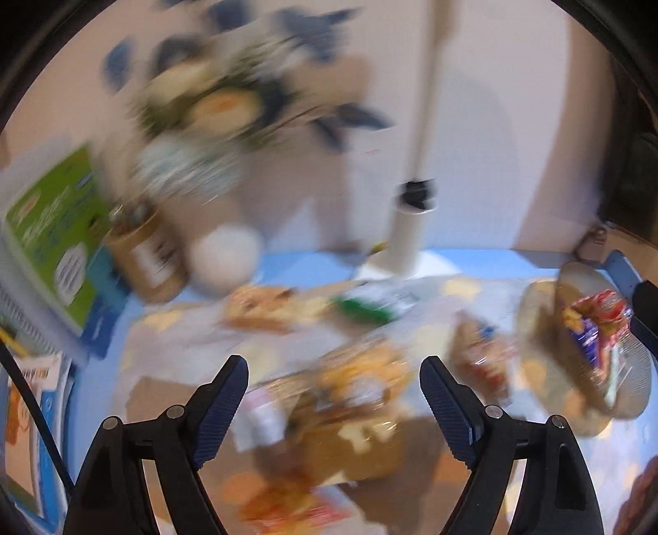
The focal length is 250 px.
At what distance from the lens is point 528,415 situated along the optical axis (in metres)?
0.194

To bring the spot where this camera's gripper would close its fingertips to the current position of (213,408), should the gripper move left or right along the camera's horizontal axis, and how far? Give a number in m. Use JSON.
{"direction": "left", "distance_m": 0.039}

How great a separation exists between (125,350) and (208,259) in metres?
0.176

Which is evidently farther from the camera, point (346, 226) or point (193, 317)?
point (346, 226)

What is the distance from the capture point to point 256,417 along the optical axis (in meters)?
0.196

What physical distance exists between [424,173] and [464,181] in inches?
4.68

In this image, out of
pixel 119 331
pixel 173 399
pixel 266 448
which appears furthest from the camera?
pixel 119 331

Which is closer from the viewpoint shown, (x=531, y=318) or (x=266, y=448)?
(x=266, y=448)

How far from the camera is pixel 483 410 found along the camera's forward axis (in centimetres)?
6.7

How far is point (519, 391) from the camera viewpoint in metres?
0.215

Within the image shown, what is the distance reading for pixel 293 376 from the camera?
22.7 centimetres

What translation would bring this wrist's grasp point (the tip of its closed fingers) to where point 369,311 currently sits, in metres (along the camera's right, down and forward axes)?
(0.037, -0.015, 0.098)

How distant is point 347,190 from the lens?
0.313m

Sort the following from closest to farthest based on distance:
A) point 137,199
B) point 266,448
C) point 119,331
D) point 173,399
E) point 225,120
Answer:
point 225,120 → point 266,448 → point 173,399 → point 137,199 → point 119,331

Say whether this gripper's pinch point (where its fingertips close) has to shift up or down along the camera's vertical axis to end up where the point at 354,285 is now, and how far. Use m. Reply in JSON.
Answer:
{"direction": "up", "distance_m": 0.040}

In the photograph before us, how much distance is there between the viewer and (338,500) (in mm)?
161

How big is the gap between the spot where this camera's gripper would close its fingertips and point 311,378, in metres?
0.110

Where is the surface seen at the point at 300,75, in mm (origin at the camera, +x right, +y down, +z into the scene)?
(-31, -227, 194)

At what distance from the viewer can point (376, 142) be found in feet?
0.862

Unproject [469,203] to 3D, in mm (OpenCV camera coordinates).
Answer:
(212, -131, 325)

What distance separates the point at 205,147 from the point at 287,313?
180mm

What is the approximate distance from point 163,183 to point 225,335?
177mm

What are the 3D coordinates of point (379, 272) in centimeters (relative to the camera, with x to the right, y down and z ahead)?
(6.6, -2.3, 33.0)

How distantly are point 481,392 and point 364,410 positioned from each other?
5.05 inches

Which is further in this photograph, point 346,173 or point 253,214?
point 253,214

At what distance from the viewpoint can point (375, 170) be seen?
11.45 inches

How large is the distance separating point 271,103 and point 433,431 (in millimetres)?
328
